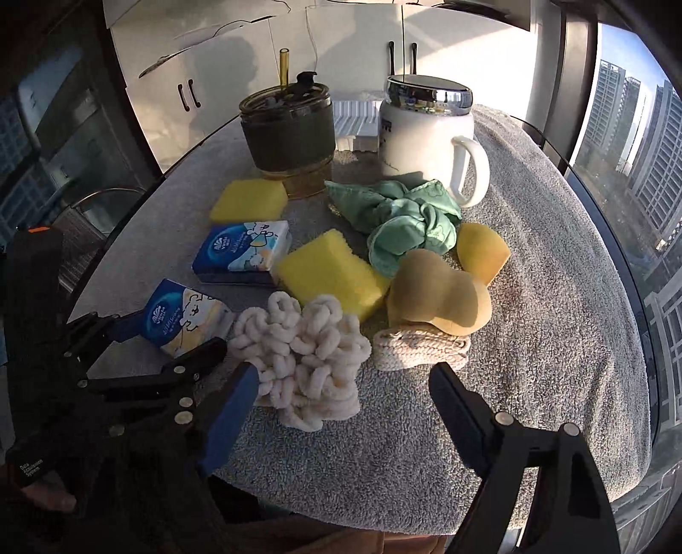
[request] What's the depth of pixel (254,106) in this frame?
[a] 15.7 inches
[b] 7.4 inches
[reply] [b]
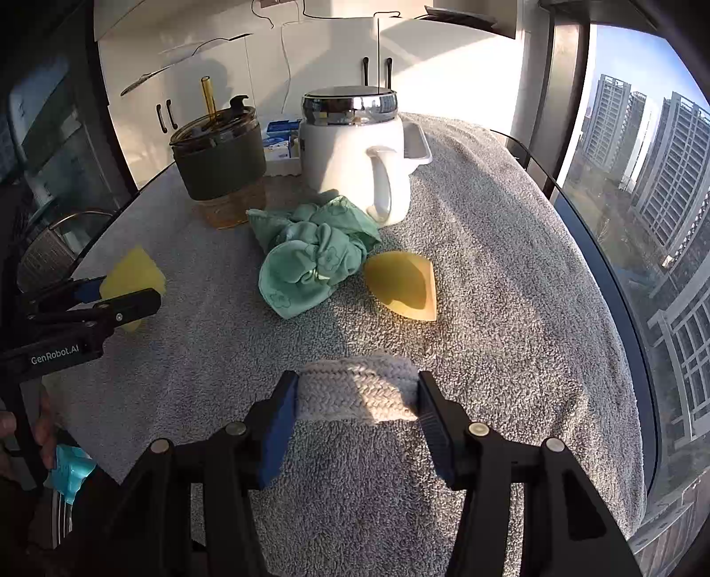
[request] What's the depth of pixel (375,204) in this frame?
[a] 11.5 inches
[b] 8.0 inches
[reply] [b]
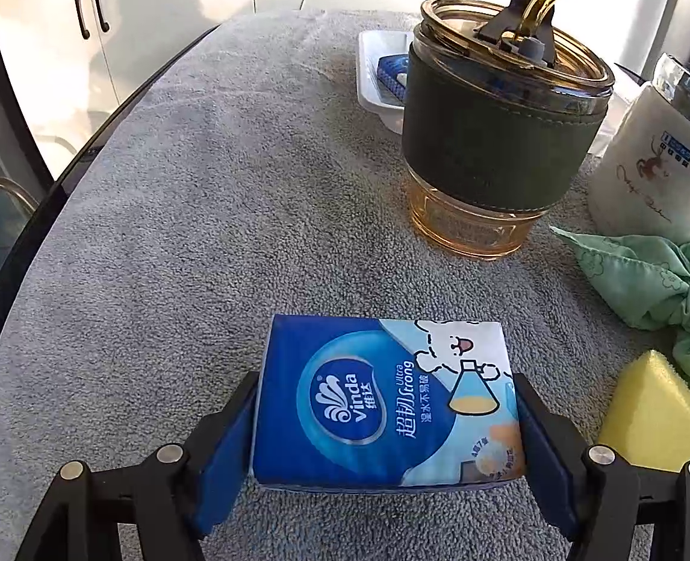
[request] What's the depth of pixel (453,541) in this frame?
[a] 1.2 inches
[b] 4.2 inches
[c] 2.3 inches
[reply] [b]
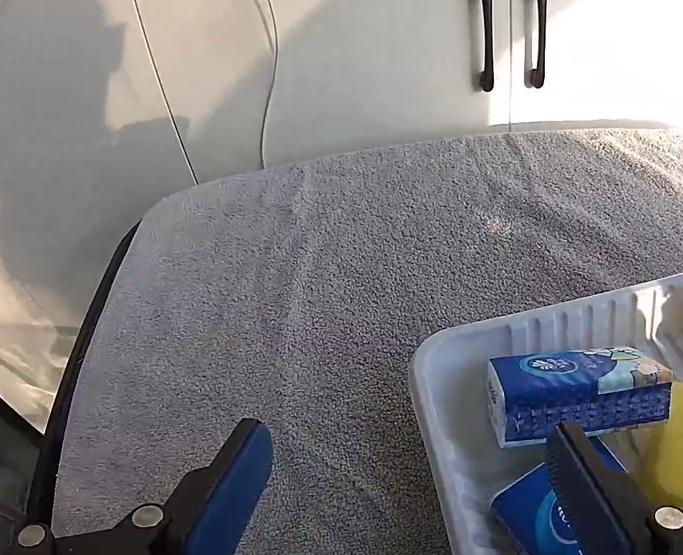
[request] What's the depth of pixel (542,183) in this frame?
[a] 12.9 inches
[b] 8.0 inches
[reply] [a]
